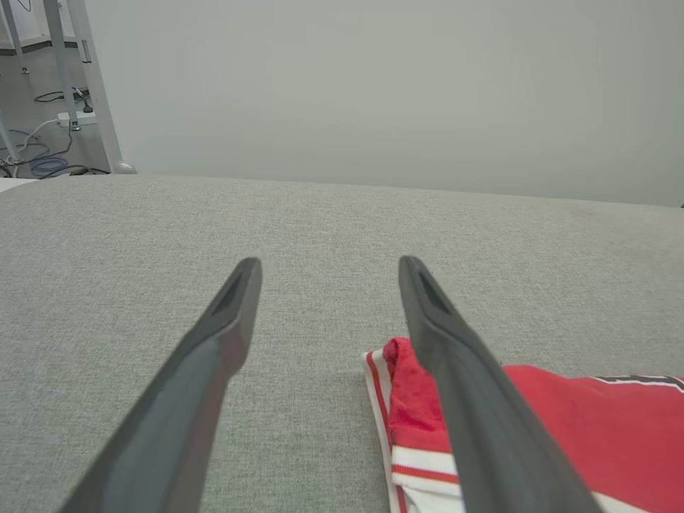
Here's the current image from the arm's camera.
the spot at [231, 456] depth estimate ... 17.6 centimetres
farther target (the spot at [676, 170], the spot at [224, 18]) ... the spot at [676, 170]
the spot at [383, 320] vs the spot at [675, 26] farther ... the spot at [675, 26]
